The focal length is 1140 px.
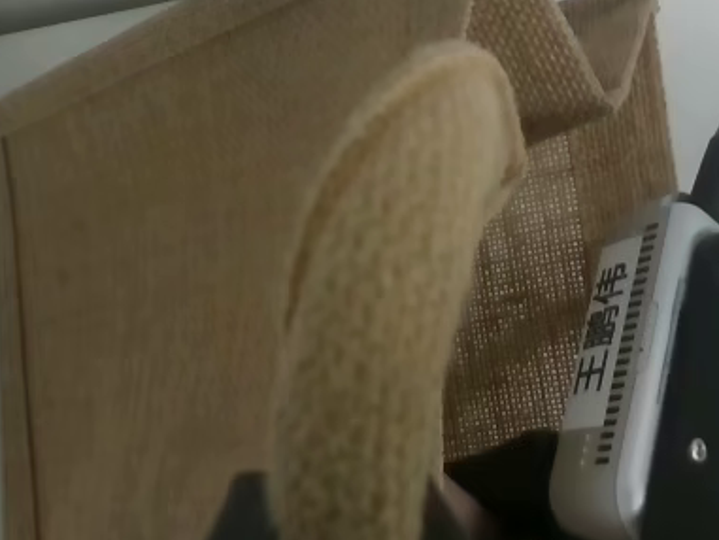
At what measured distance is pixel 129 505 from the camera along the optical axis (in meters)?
0.435

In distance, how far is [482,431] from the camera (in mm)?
443

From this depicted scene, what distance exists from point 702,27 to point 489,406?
0.207 metres

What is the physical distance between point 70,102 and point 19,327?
3.96 inches

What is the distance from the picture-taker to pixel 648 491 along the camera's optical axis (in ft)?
0.882

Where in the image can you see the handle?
[393, 327]

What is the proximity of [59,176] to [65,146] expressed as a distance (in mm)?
13

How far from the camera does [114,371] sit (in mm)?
441

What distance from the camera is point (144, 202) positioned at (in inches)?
16.80

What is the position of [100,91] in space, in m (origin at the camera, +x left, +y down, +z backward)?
(0.100, -0.069, -0.441)

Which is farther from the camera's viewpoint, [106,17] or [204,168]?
[106,17]

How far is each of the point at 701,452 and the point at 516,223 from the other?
189mm

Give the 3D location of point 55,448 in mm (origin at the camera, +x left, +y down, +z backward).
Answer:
(125, 73, -466)

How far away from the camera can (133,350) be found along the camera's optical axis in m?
0.433

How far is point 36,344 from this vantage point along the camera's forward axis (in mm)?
475

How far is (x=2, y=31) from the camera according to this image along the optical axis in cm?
56.1
